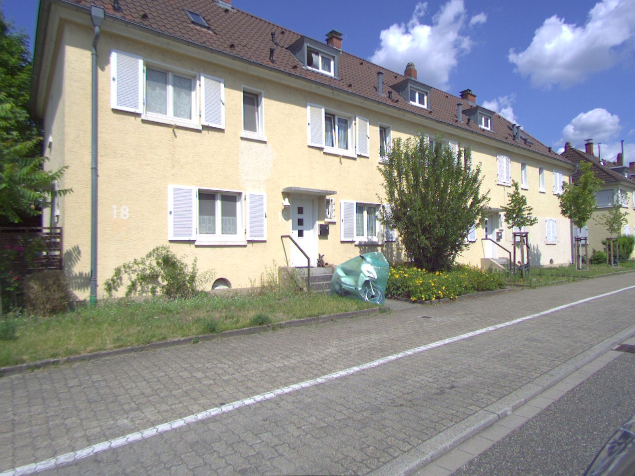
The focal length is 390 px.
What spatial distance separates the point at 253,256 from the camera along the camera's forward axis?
11068 mm

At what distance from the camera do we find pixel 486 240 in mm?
18723

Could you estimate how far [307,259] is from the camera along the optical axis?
41.1ft

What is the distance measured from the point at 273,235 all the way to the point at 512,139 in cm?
1642

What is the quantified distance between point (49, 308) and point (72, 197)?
7.69 feet

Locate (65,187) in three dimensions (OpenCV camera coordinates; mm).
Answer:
(-5384, -1053, 8380)

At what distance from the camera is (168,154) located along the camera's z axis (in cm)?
971

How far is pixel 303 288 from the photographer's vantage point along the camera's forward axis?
34.3 feet

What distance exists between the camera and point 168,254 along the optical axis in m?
9.52

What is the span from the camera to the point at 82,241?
8.52 metres

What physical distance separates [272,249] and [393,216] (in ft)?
12.2

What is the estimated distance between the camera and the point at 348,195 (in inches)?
527

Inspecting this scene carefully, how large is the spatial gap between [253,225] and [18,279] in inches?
212

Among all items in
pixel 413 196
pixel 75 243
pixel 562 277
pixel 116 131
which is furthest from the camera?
pixel 562 277

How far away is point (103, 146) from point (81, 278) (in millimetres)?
2849

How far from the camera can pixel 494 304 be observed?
9156 mm

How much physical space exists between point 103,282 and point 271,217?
15.2 ft

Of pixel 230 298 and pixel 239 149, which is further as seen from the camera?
pixel 239 149

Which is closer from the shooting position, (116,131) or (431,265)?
(116,131)

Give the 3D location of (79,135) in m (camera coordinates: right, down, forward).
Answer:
(-5.20, -2.16, 8.55)

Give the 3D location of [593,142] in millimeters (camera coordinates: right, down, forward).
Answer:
(26338, -8805, 37685)

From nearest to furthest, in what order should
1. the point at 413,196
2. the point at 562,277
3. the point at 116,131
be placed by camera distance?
the point at 116,131 → the point at 413,196 → the point at 562,277

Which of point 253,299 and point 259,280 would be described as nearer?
point 253,299
